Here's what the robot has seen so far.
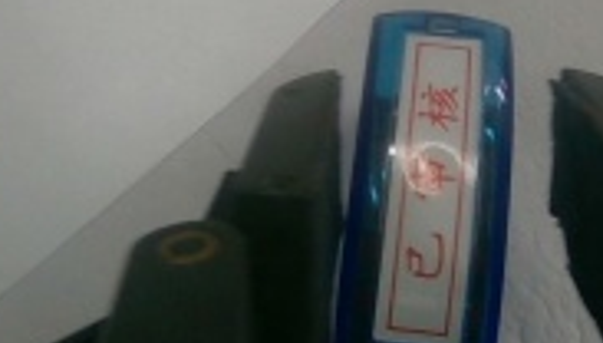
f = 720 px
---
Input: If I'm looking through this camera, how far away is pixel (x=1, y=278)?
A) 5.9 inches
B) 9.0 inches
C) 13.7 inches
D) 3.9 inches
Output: A
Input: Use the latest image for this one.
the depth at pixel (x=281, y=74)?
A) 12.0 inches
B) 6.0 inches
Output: B
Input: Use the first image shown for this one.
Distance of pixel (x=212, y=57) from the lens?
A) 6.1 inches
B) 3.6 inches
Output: A
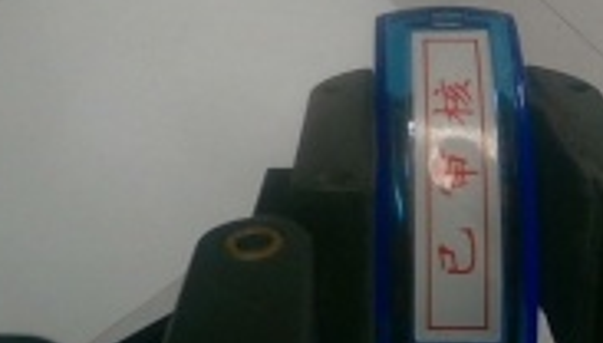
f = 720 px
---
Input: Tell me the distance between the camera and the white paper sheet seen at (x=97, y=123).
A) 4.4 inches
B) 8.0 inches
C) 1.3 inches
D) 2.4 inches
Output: B
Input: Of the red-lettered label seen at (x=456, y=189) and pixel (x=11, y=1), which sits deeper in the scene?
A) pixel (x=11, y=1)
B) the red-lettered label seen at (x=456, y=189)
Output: A
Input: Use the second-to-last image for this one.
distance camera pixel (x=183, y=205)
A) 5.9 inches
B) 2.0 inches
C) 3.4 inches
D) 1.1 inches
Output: A
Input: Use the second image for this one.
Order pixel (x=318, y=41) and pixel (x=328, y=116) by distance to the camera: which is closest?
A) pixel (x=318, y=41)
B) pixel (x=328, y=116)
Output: B
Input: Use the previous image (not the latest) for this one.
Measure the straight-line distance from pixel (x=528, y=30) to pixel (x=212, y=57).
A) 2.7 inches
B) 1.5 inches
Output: A
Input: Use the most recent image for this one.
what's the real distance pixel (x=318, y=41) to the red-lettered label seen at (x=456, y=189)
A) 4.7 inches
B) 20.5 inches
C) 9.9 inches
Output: A
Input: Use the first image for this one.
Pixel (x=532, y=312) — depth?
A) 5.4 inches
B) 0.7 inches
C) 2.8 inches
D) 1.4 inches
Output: A
